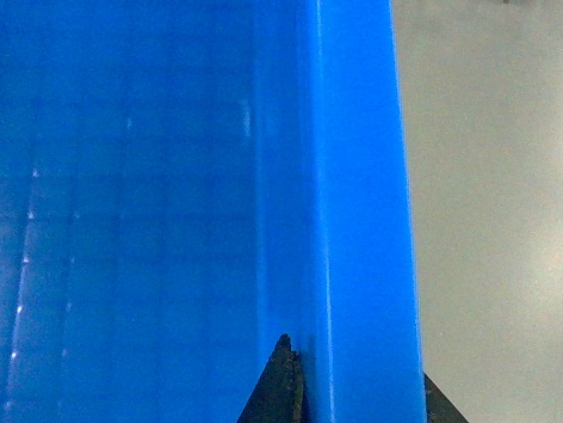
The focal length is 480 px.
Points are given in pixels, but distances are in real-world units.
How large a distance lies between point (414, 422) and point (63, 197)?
21.2cm

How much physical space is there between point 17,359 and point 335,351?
0.192m

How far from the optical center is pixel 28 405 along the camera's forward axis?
0.674ft

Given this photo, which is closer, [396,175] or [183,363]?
[396,175]

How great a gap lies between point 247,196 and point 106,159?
0.236ft

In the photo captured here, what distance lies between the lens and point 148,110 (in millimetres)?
248

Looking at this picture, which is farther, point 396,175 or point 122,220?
point 122,220

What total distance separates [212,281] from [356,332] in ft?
0.527

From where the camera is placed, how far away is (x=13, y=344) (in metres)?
0.213

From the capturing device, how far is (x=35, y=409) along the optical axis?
20.5 cm

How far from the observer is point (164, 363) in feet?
0.700

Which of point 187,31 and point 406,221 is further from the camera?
point 187,31

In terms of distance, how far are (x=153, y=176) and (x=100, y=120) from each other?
40 mm

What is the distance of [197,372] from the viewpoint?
8.39 inches

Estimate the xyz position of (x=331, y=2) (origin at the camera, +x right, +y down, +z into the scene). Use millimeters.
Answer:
(8, -35, 81)

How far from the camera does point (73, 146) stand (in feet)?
0.793

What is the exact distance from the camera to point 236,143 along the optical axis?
0.248 meters

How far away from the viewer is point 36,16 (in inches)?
10.47

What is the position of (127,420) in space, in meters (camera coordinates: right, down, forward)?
(-0.067, 0.090, 0.205)

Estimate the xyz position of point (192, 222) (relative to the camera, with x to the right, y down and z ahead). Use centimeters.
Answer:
(-4.3, 0.5, 23.4)
